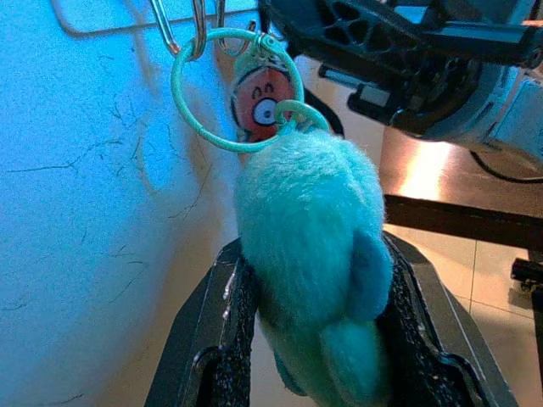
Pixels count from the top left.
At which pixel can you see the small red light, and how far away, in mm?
I can't spot any small red light.
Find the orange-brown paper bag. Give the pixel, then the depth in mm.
I don't see the orange-brown paper bag anywhere in the frame.
camera to the spot at pixel (366, 349) distance pls
Use mm. No need to be exact.
71 millimetres.
How much farther from the camera is the small round orange face charm near (264, 96) than the spot at pixel (26, 84)? Use mm. No need to be exact.
29 millimetres.
Can you see whether the spot at pixel (167, 216) or the spot at pixel (348, 289) is farther from the camera?
The spot at pixel (167, 216).
